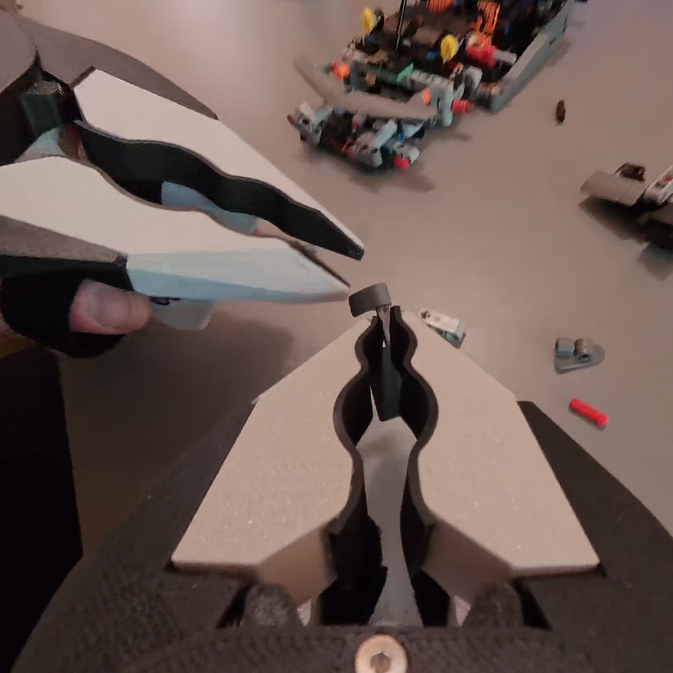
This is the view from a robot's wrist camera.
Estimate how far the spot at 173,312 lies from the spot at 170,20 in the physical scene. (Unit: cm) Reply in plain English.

I get 40 cm.

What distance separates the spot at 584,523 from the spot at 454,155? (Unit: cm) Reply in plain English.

Looks like 26 cm.

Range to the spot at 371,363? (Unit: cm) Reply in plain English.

Roughly 13 cm from the viewpoint.

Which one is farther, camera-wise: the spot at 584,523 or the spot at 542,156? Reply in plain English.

The more distant is the spot at 542,156.

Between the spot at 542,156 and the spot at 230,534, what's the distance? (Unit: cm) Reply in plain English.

That's roughly 28 cm.

